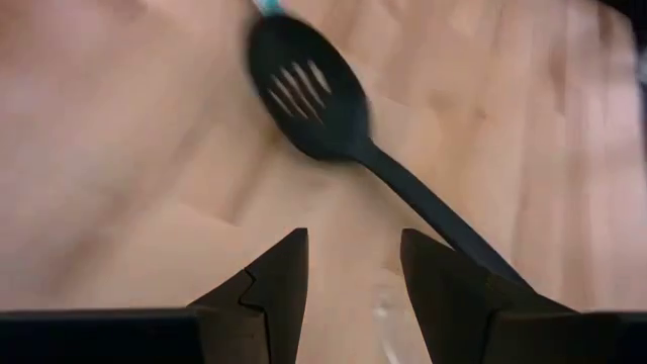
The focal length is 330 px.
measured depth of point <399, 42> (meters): 0.280
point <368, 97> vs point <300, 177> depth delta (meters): 0.040
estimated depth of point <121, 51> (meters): 0.204
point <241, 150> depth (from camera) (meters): 0.203
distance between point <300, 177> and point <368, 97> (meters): 0.088
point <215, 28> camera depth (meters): 0.230
